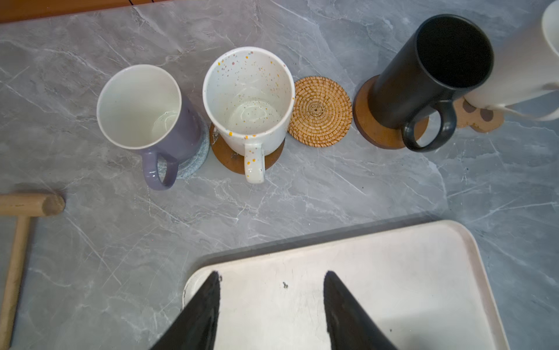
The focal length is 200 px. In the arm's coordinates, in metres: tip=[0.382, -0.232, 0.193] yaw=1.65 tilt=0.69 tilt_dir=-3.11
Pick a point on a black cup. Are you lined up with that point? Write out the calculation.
Black cup: at (430, 76)
Where the gripper would land, going straight down: (269, 241)
Gap right in the image ≈ 0.157 m
Gap up in the image ≈ 0.154 m
Image right, in the arm's axes = (cos(yaw), sin(yaw)) = (cos(1.65), sin(1.65)) = (-0.079, 0.997)
Image up, in the arm's axes = (-sin(yaw), cos(yaw)) = (-0.997, -0.079)
Move = gap right × image right + gap up × image up = 0.157 × (-0.079, 0.997) + 0.154 × (-0.997, -0.079) = (-0.166, 0.144) m
Goal = tip + move = (0.382, -0.232) + (-0.166, 0.144) = (0.216, -0.088) m
Distance to move = √((-0.166)² + 0.144²) = 0.220 m
Lined up (within 0.02 m)? 0.220 ≥ 0.02, so no
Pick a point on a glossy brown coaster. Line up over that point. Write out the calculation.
Glossy brown coaster: at (223, 155)
Where the gripper would land, going straight down: (269, 241)
Gap right in the image ≈ -0.064 m
Gap up in the image ≈ 0.111 m
Image right, in the arm's axes = (cos(yaw), sin(yaw)) = (cos(1.65), sin(1.65)) = (-0.079, 0.997)
Image up, in the arm's axes = (-sin(yaw), cos(yaw)) = (-0.997, -0.079)
Move = gap right × image right + gap up × image up = -0.064 × (-0.079, 0.997) + 0.111 × (-0.997, -0.079) = (-0.106, -0.073) m
Goal = tip + move = (0.382, -0.232) + (-0.106, -0.073) = (0.276, -0.305) m
Distance to move = √((-0.106)² + (-0.073)²) = 0.129 m
Already lined up (within 0.02 m)? 0.129 ≥ 0.02, so no
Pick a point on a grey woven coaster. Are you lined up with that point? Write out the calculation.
Grey woven coaster: at (194, 164)
Where the gripper would land, going straight down: (269, 241)
Gap right in the image ≈ -0.106 m
Gap up in the image ≈ 0.101 m
Image right, in the arm's axes = (cos(yaw), sin(yaw)) = (cos(1.65), sin(1.65)) = (-0.079, 0.997)
Image up, in the arm's axes = (-sin(yaw), cos(yaw)) = (-0.997, -0.079)
Move = gap right × image right + gap up × image up = -0.106 × (-0.079, 0.997) + 0.101 × (-0.997, -0.079) = (-0.092, -0.114) m
Goal = tip + move = (0.382, -0.232) + (-0.092, -0.114) = (0.290, -0.346) m
Distance to move = √((-0.092)² + (-0.114)²) = 0.146 m
Lined up (within 0.02 m)? 0.146 ≥ 0.02, so no
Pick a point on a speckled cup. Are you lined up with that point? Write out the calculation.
Speckled cup: at (248, 99)
Where the gripper would land, going straight down: (269, 241)
Gap right in the image ≈ -0.030 m
Gap up in the image ≈ 0.182 m
Image right, in the arm's axes = (cos(yaw), sin(yaw)) = (cos(1.65), sin(1.65)) = (-0.079, 0.997)
Image up, in the arm's axes = (-sin(yaw), cos(yaw)) = (-0.997, -0.079)
Move = gap right × image right + gap up × image up = -0.030 × (-0.079, 0.997) + 0.182 × (-0.997, -0.079) = (-0.179, -0.044) m
Goal = tip + move = (0.382, -0.232) + (-0.179, -0.044) = (0.203, -0.276) m
Distance to move = √((-0.179)² + (-0.044)²) = 0.184 m
Lined up (within 0.02 m)? 0.184 ≥ 0.02, so no
